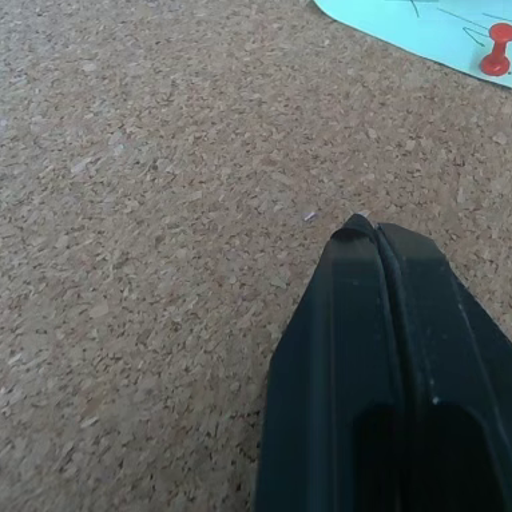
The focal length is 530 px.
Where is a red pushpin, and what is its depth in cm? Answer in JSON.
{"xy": [496, 64], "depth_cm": 14.3}
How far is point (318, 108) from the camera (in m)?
0.134
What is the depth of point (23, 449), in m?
0.083
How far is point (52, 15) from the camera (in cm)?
15.7
